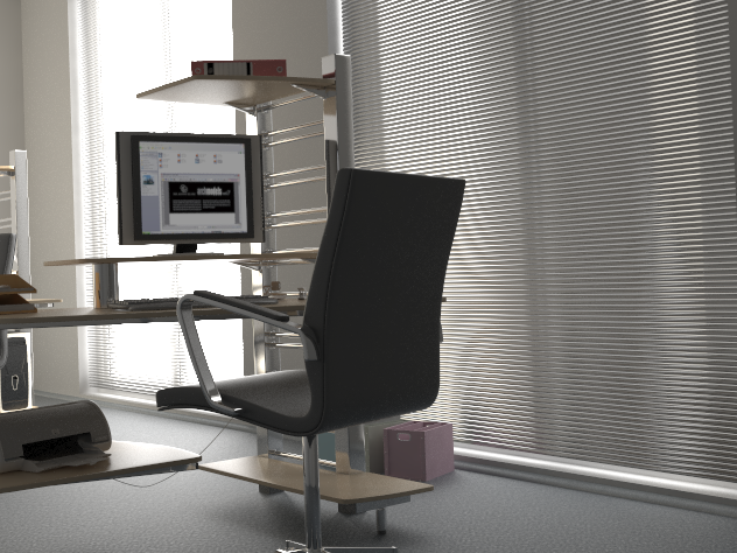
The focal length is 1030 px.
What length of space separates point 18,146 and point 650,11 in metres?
5.28

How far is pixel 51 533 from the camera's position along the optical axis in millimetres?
3324

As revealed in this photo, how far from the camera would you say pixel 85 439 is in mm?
3168

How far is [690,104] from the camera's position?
11.7 ft

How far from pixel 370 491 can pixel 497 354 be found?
1.18 meters

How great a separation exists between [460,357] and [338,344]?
212 cm

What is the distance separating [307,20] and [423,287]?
8.99ft

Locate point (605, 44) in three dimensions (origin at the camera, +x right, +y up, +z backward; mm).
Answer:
(857, 840, -3809)

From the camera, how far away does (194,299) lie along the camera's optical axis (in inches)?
96.5

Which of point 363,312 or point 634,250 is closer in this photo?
point 363,312

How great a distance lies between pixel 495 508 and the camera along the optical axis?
358 cm

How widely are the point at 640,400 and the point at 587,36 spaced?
4.38 ft

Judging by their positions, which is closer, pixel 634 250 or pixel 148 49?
pixel 634 250

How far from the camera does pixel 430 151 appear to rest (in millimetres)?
4480

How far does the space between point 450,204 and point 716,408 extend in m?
1.47

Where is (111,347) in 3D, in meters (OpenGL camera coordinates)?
(-1.70, -0.47, -6.73)

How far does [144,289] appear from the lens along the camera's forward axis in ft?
21.8

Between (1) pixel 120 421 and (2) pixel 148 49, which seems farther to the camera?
(2) pixel 148 49

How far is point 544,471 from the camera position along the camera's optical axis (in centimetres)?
399

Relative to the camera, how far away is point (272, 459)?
383 centimetres

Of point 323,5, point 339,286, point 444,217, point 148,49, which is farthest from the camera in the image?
point 148,49

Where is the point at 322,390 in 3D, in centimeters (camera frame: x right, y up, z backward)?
(-10, -25, -230)

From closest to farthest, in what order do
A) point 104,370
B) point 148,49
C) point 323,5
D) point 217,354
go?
point 323,5 → point 217,354 → point 148,49 → point 104,370
